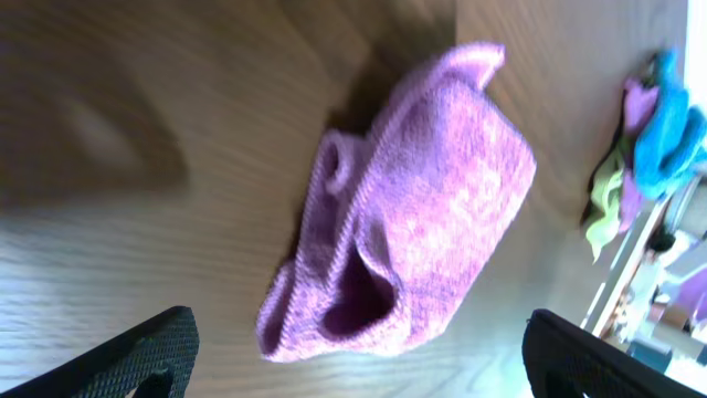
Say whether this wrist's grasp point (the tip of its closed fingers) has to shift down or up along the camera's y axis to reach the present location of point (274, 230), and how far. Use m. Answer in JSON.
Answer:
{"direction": "up", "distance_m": 0.020}

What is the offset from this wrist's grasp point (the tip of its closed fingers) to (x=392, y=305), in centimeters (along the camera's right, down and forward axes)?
(1.6, 1.0, 5.4)

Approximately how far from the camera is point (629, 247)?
1.03 metres

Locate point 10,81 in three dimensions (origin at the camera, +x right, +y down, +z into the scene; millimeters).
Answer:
(-85, -29, 87)

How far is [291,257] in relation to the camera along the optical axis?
168 millimetres

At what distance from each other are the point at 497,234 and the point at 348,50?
5.11 inches

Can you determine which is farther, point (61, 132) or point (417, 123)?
point (417, 123)

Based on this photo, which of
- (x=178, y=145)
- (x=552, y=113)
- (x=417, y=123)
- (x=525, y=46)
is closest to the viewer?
(x=178, y=145)

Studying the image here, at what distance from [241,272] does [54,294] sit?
0.202 feet

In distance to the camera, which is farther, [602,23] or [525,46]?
[602,23]

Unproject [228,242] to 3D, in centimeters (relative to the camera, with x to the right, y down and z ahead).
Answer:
(-5.1, 1.7, 14.3)

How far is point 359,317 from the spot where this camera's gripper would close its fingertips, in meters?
0.06

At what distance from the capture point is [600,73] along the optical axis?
13.80 inches

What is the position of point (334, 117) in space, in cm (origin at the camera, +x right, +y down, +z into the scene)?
(-1.0, -3.6, 15.6)

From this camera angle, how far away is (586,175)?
0.44 metres

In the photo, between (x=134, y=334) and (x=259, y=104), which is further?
(x=259, y=104)

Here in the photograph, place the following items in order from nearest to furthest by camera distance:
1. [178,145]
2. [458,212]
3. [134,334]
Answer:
[134,334] → [178,145] → [458,212]

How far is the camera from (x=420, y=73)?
144mm

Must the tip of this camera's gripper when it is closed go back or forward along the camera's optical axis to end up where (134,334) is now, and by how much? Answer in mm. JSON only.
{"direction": "back", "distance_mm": 20}

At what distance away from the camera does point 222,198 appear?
5.32 inches

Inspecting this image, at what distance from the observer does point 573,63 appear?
30.1 cm

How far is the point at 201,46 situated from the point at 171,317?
0.265 feet

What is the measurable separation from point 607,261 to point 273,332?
0.86 metres

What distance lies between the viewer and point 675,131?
1.395 feet

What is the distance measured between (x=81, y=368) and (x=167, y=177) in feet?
0.23

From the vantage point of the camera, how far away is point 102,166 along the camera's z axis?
10.6 cm

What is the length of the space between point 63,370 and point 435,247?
0.471ft
